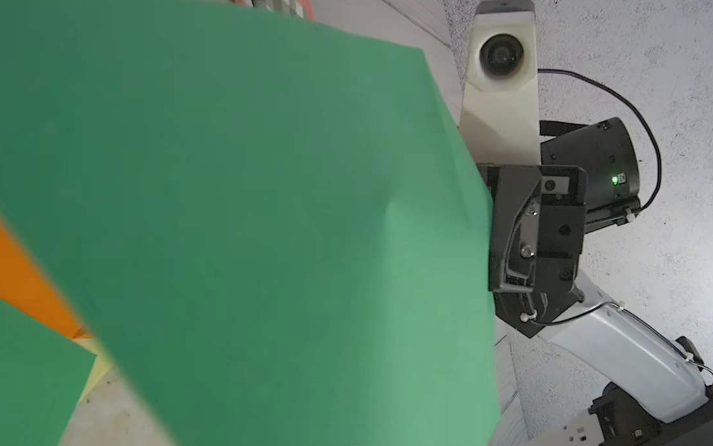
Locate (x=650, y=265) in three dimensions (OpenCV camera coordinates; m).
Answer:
(0.494, 0.067, 0.698)

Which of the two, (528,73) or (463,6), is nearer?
(528,73)

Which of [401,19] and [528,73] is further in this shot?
[401,19]

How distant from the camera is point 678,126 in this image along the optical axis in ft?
2.095

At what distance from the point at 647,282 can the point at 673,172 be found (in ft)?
0.578

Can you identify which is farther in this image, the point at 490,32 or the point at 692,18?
the point at 692,18

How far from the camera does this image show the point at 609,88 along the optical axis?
61.9cm

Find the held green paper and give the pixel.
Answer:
(220, 199)

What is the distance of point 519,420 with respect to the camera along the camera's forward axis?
2.876ft

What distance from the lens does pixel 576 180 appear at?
0.228 metres

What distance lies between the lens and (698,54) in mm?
609

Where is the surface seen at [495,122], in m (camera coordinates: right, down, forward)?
(0.071, -0.047, 0.216)

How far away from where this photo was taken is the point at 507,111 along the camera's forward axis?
21.1cm

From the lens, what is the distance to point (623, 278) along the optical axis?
0.712 meters

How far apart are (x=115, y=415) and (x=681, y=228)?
2.577 feet

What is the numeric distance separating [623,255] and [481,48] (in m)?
0.655

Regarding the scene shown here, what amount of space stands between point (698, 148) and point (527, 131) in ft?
2.009

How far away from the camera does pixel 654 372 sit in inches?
14.72
